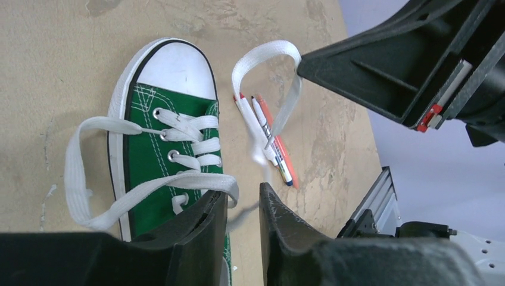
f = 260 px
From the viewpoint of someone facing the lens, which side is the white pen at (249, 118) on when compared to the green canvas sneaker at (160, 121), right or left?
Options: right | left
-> left
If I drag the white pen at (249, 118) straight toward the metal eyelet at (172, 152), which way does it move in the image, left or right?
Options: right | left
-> left
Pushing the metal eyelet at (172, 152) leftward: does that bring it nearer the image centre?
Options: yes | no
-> no
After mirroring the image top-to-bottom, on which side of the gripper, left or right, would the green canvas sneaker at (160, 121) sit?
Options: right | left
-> left
